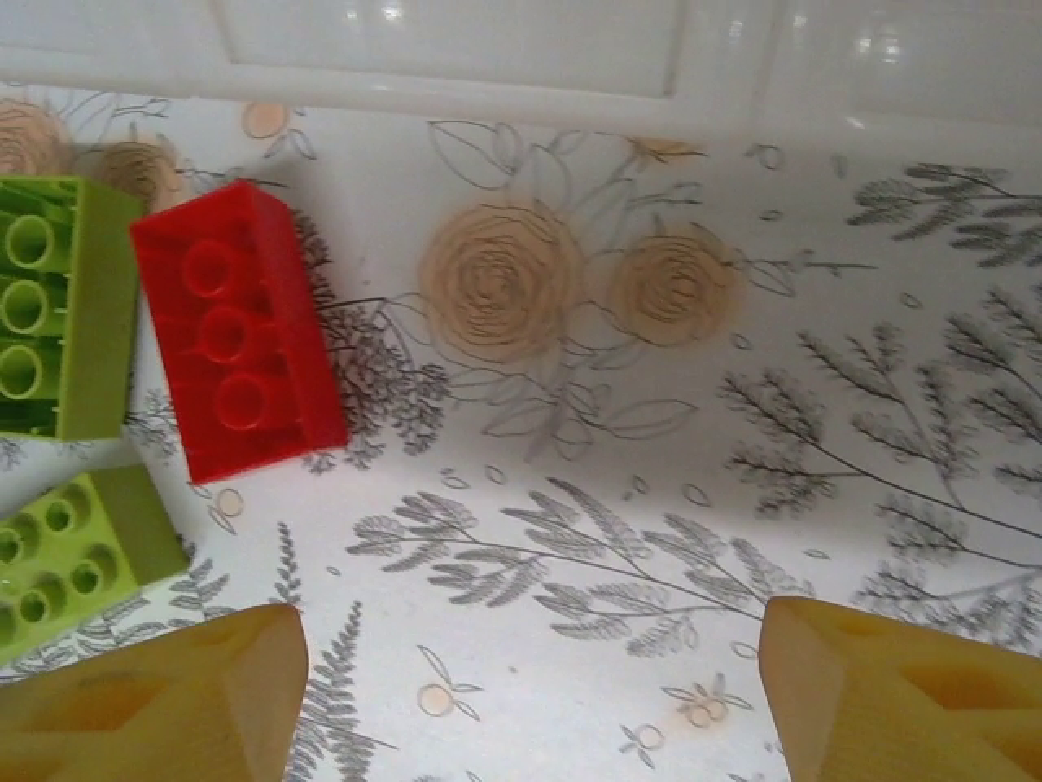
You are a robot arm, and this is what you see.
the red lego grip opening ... 3.7 cm.
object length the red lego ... 6.3 cm.
